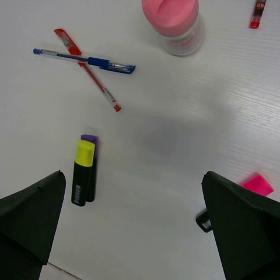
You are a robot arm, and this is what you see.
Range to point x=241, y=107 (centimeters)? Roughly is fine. Close to 28cm.
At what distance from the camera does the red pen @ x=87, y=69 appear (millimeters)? About 327mm from the camera.
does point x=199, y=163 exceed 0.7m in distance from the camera No
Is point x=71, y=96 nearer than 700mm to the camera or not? Yes
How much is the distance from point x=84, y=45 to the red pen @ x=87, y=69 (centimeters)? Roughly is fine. Somewhere around 3cm.
